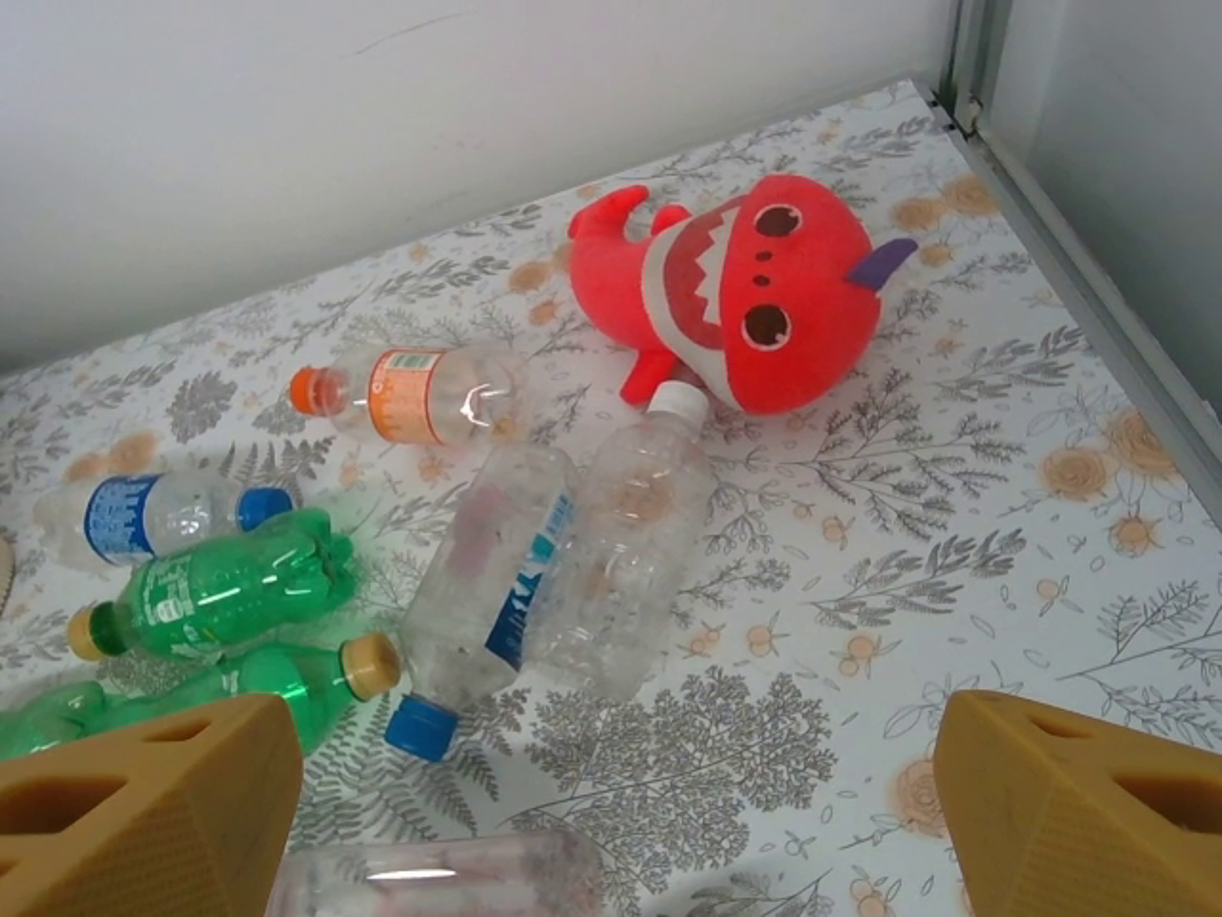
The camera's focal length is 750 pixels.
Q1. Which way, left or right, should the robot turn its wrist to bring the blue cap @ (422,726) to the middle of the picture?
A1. left

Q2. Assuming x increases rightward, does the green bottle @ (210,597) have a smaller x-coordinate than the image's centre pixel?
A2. yes

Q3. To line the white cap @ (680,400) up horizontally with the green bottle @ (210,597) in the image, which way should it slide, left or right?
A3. left

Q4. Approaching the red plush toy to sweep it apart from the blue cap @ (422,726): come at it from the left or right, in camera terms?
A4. left

